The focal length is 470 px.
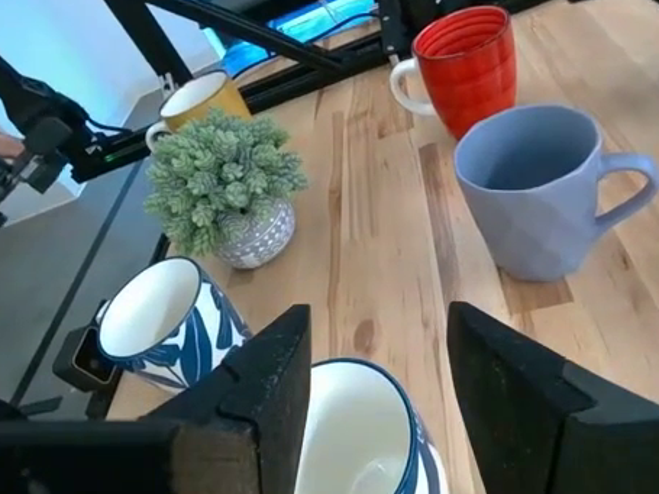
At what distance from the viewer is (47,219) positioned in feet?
10.208

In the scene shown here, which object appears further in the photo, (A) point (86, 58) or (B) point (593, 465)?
(A) point (86, 58)

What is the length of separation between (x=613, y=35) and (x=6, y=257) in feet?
11.236

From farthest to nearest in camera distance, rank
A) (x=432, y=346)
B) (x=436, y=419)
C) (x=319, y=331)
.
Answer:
1. (x=319, y=331)
2. (x=432, y=346)
3. (x=436, y=419)

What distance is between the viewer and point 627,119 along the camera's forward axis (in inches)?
15.96

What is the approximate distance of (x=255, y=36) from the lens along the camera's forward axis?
66.6 cm

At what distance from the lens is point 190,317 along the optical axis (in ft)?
1.002

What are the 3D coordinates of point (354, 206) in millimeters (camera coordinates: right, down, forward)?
(26, -42, 481)

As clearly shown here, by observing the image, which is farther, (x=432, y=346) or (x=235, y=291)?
(x=235, y=291)

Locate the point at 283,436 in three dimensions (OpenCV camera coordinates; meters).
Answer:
(-0.007, 0.030, 0.074)

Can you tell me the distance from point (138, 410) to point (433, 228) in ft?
1.007

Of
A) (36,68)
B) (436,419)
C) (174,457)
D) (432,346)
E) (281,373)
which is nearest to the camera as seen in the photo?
(174,457)

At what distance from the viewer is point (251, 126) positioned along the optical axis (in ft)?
1.417

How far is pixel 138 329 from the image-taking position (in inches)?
13.44

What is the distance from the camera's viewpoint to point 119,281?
2221mm

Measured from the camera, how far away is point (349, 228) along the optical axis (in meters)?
0.461

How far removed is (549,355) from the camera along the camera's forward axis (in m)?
0.077

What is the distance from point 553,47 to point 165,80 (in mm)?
524

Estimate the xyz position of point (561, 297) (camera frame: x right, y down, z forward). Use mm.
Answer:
(161, 35, 323)

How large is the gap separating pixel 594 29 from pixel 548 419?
586mm

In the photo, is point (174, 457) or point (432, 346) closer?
point (174, 457)

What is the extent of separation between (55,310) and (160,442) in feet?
8.662

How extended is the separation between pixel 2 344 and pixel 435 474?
2668 mm
